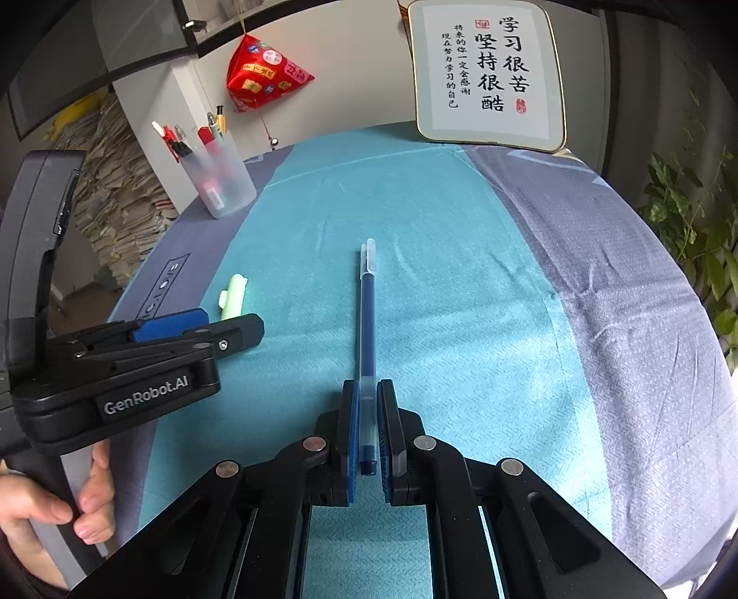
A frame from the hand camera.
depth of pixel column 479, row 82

That's 0.242 metres.

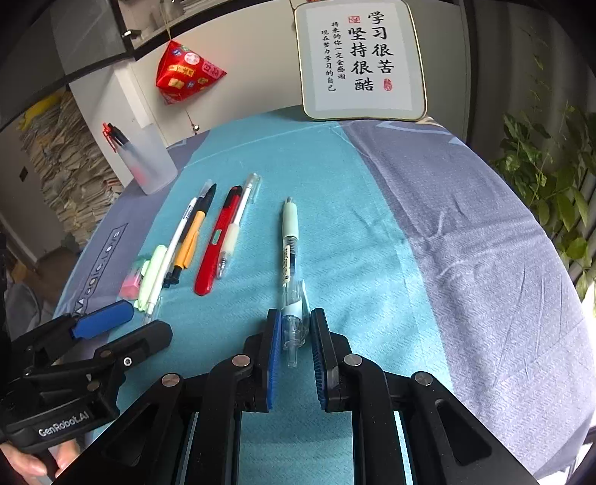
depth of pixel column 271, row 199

That's 0.215 metres.

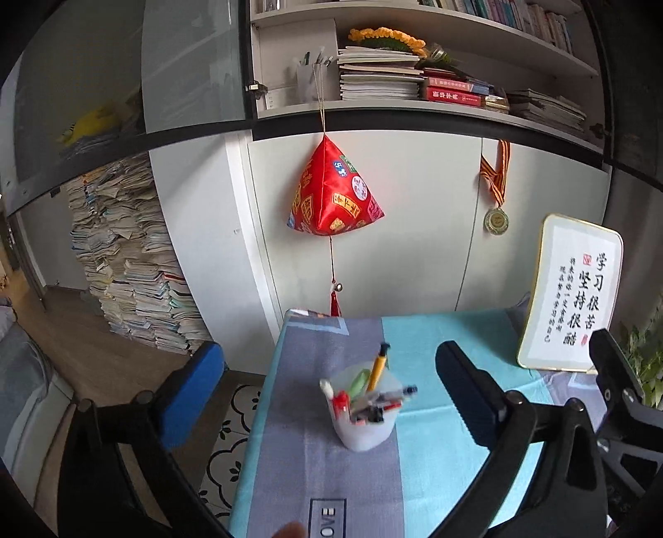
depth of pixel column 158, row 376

That's 0.888 metres.

